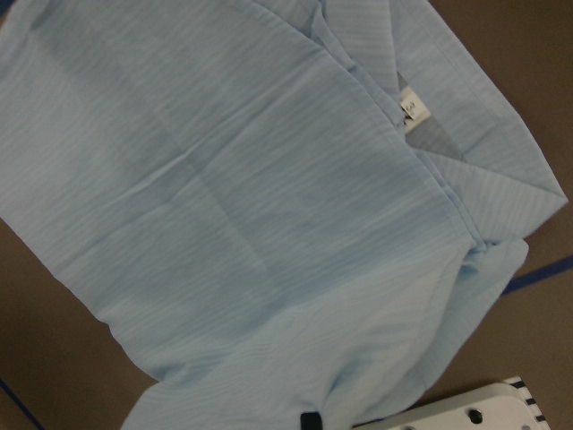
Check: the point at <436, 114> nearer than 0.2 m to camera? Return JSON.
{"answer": false}

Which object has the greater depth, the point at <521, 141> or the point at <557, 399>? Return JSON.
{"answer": "point at <557, 399>"}

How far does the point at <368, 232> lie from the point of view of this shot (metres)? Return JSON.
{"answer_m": 0.319}

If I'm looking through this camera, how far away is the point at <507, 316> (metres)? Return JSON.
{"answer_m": 0.323}

